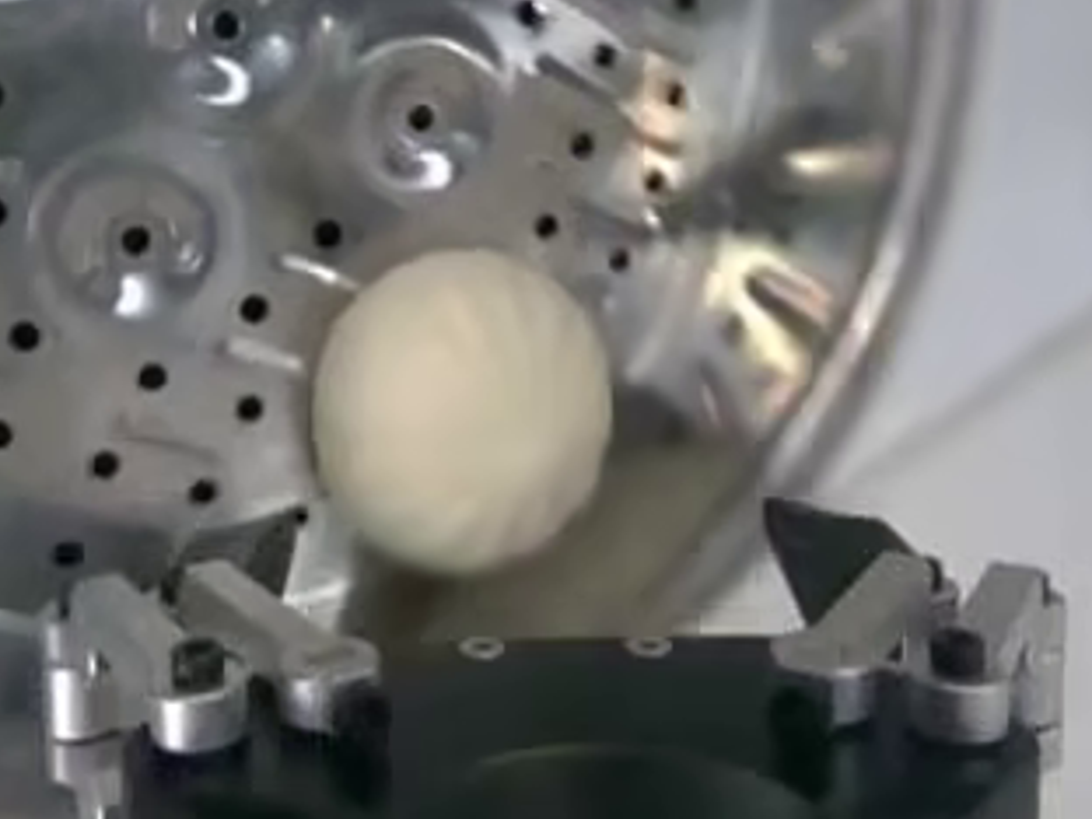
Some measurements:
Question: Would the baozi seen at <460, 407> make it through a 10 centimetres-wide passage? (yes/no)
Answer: yes

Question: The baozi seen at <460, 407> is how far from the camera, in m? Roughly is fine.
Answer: 0.26 metres

